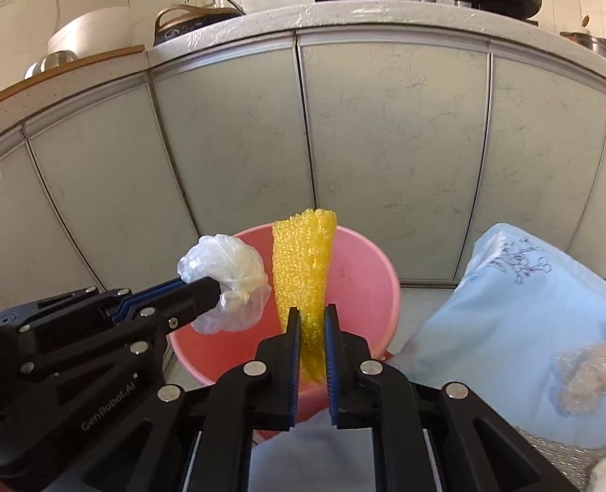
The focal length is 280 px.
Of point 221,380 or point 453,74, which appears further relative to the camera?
point 453,74

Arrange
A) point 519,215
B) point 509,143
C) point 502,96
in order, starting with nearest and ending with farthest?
1. point 502,96
2. point 509,143
3. point 519,215

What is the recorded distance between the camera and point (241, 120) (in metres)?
0.583

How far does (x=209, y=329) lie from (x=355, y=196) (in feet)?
1.827

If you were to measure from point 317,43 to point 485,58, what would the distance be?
343mm

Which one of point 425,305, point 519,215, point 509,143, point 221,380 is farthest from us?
point 425,305

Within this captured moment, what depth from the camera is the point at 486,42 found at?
348 mm

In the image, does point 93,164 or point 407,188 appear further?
point 407,188

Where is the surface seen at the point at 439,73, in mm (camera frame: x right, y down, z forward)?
(266, -340, 426)

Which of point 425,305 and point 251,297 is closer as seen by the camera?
point 251,297

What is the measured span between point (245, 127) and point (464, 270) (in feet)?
2.330

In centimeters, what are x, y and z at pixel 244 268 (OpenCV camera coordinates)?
(-3.4, 1.3, 15.9)

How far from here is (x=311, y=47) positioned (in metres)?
0.452

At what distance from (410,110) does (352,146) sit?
152 mm

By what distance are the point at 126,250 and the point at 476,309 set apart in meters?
0.658

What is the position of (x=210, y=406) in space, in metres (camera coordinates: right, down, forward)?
(-0.025, 0.042, 0.062)

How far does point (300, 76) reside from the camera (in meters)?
0.497

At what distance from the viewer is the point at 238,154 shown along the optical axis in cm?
64.2

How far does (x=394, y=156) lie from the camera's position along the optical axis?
568 mm

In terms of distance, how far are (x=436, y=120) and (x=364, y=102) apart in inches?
6.17

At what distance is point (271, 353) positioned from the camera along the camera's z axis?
91mm

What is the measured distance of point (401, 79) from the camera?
45.6 cm

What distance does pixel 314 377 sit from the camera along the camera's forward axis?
11.7 centimetres
